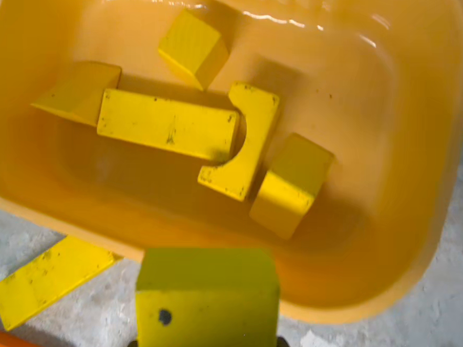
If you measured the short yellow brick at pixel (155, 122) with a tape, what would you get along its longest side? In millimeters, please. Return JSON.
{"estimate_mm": 87}
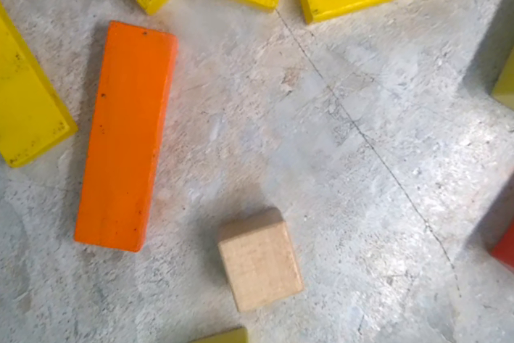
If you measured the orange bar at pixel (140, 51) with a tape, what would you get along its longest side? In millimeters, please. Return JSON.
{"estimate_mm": 87}
